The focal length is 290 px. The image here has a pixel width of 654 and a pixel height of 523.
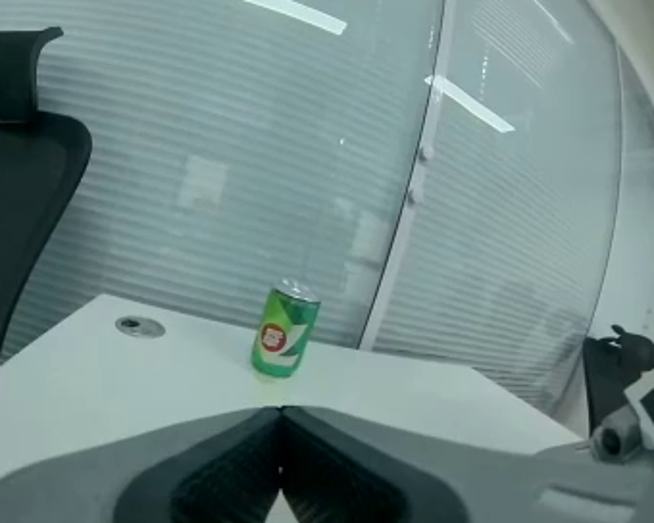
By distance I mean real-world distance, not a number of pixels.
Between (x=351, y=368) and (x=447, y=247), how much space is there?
38.1 cm

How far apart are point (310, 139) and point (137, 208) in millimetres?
342

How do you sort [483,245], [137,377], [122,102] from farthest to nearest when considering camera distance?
[483,245] → [122,102] → [137,377]

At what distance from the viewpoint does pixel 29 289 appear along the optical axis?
1.232ft

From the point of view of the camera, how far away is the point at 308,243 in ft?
1.820

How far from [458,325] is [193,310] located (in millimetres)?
631

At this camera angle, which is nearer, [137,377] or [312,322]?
[137,377]

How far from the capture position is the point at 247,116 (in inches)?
18.95

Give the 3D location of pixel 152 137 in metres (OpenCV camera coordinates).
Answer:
(-0.298, -0.222, 0.430)

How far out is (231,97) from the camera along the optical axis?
1.529 ft

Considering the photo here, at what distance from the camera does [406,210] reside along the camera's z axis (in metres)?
0.600

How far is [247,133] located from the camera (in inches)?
19.14

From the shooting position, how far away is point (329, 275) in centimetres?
57.9

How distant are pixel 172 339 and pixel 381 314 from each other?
42.2 cm

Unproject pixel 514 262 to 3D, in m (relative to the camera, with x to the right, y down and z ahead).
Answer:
(0.527, 0.000, 0.762)

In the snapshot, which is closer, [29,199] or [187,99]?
[29,199]

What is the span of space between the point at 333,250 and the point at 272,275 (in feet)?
0.430

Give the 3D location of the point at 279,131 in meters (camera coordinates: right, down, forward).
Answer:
(-0.082, -0.241, 0.505)

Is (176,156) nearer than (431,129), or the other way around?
(176,156)

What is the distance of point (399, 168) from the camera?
1.956 ft

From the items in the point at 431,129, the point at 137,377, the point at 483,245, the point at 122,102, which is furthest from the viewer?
the point at 483,245

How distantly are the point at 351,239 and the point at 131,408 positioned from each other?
18.67 inches

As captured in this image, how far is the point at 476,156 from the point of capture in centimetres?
66.2
